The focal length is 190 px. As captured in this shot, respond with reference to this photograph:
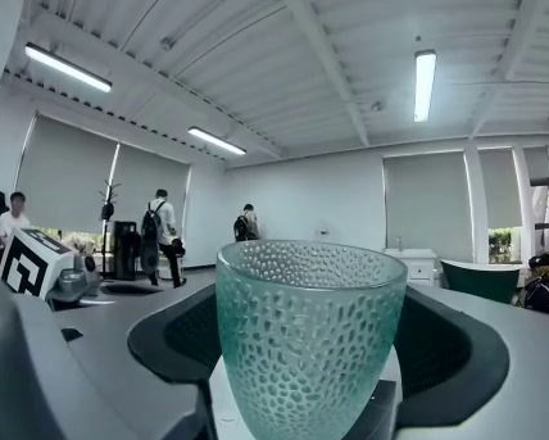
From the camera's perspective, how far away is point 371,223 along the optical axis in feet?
10.588

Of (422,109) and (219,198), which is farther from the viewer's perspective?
(219,198)

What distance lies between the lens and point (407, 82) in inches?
61.42

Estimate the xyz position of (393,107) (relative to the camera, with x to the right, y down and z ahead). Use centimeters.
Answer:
(163.5, -156.8, 207.7)

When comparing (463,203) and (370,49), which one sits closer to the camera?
(370,49)

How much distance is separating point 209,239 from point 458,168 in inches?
224.23

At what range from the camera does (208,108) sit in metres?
2.513

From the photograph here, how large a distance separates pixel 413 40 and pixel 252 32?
1539 mm

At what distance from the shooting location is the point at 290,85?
2012 millimetres

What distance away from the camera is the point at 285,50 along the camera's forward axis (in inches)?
58.53

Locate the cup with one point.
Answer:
(311, 352)

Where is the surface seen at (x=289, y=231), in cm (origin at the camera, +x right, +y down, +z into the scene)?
(30.9, 25.1, 414.5)

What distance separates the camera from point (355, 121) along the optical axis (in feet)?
7.717

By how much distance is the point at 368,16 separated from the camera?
0.921 metres

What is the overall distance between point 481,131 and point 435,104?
1.261 metres

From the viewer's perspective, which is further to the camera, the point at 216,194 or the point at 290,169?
the point at 216,194

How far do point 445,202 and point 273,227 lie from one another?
3474 mm

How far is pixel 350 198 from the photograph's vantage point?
3.454 metres
